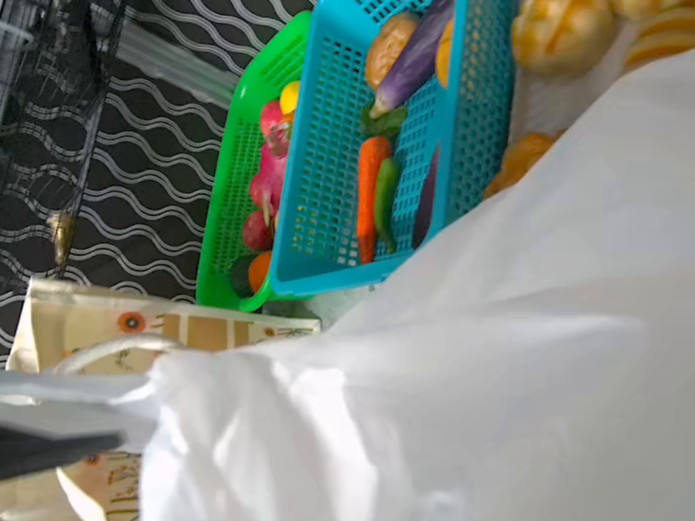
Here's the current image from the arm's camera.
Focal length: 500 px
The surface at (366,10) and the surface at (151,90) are 38.4 cm apart.
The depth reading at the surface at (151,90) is 81.7 cm.
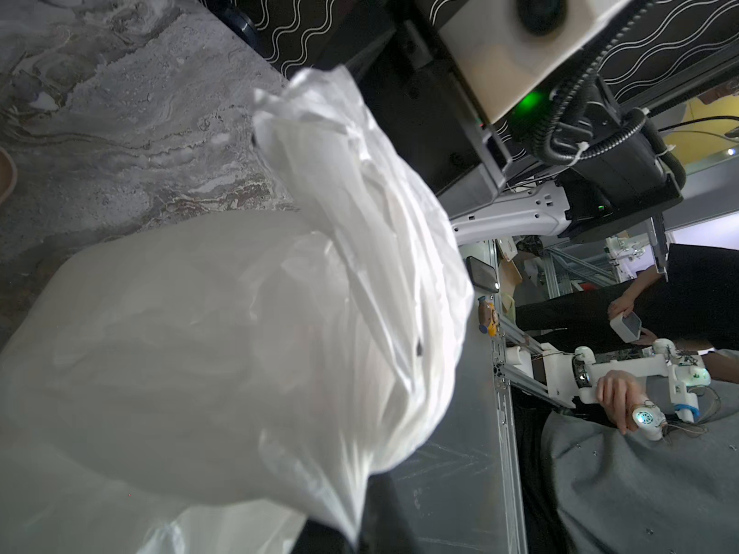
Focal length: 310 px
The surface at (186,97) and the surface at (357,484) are 50.5 cm apart.
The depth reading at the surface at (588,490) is 86.6 cm.
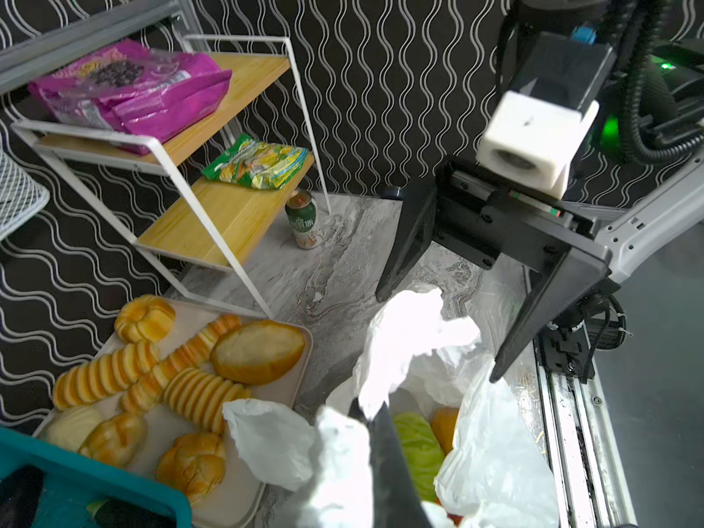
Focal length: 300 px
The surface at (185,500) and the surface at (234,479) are 10.2 cm apart.
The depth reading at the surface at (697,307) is 48.2 cm.
